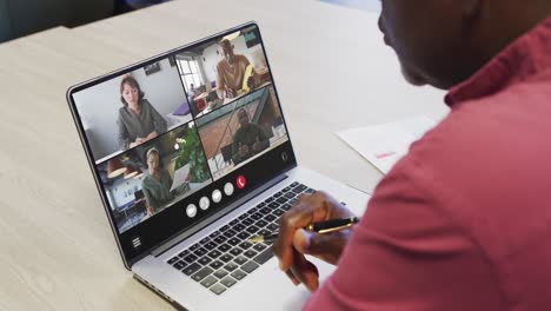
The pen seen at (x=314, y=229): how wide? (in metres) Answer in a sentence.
A gripper closing on the pen seen at (x=314, y=229) needs an opening of about 0.01 m.

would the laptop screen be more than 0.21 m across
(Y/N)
Y.

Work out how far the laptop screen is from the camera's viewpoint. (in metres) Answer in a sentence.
The distance from the camera to the laptop screen is 1.31 m.

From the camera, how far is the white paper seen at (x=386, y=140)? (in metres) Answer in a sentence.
Judging by eye, the white paper seen at (x=386, y=140) is 1.57 m from the camera.

